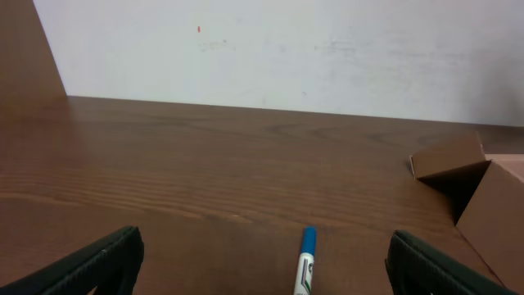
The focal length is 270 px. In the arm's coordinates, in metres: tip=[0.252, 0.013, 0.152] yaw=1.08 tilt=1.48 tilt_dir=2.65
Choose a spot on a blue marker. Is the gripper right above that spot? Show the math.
Blue marker: pixel (306, 258)
Spot straight below the gripper: below the picture
Gap right in the picture ≈ 0.048 m
Gap up in the picture ≈ 0.108 m
Picture right, in the arm's axes = (cos(yaw), sin(yaw)) = (cos(1.08), sin(1.08)) = (0.471, 0.882)
Picture up, in the arm's axes = (-sin(yaw), cos(yaw)) = (-0.882, 0.471)
Move = gap right × picture right + gap up × picture up = 0.048 × (0.471, 0.882) + 0.108 × (-0.882, 0.471) = (-0.073, 0.093) m
Target = tip + move = (0.252, 0.013) + (-0.073, 0.093) = (0.179, 0.106) m
Length of the move = √((-0.073)² + 0.093²) = 0.118 m
Lined up (within 0.02 m)? 0.118 ≥ 0.02, so no
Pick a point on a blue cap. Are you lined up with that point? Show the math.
Blue cap: pixel (309, 232)
Spot straight below the gripper: below the picture
Gap right in the picture ≈ 0.058 m
Gap up in the picture ≈ 0.148 m
Picture right, in the arm's axes = (cos(yaw), sin(yaw)) = (cos(1.08), sin(1.08)) = (0.471, 0.882)
Picture up, in the arm's axes = (-sin(yaw), cos(yaw)) = (-0.882, 0.471)
Move = gap right × picture right + gap up × picture up = 0.058 × (0.471, 0.882) + 0.148 × (-0.882, 0.471) = (-0.103, 0.121) m
Target = tip + move = (0.252, 0.013) + (-0.103, 0.121) = (0.149, 0.134) m
Length of the move = √((-0.103)² + 0.121²) = 0.159 m
Lined up (within 0.02 m)? 0.159 ≥ 0.02, so no
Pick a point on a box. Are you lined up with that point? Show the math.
Box: pixel (494, 226)
Spot straight below the gripper: below the picture
Gap right in the picture ≈ 0.244 m
Gap up in the picture ≈ 0.131 m
Picture right, in the arm's axes = (cos(yaw), sin(yaw)) = (cos(1.08), sin(1.08)) = (0.471, 0.882)
Picture up, in the arm's axes = (-sin(yaw), cos(yaw)) = (-0.882, 0.471)
Move = gap right × picture right + gap up × picture up = 0.244 × (0.471, 0.882) + 0.131 × (-0.882, 0.471) = (-0.001, 0.277) m
Target = tip + move = (0.252, 0.013) + (-0.001, 0.277) = (0.251, 0.290) m
Length of the move = √((-0.001)² + 0.277²) = 0.277 m
Lined up (within 0.02 m)? 0.277 ≥ 0.02, so no
